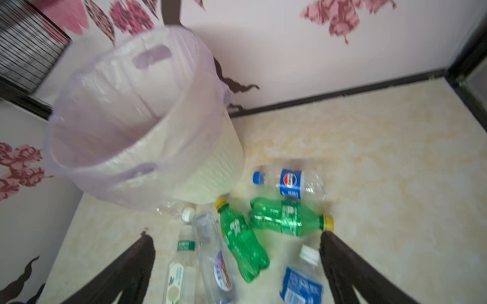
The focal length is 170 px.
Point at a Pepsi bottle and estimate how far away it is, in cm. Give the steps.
Location: (296, 184)
Endpoints: (252, 179), (324, 187)
Apparent span = sqrt((324 - 252)**2 + (187 - 179)**2) = 72 px
Physical span ~ 15.2 cm
Depth = focal length * physical span / apparent span = 170 * 15.2 / 72 = 35.9 cm
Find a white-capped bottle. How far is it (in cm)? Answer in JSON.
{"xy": [215, 271], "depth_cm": 32.6}
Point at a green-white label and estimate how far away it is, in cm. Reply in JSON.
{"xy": [290, 219], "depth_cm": 32.0}
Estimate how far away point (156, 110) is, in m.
0.434
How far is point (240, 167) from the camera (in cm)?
44.2
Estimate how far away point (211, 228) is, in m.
0.384
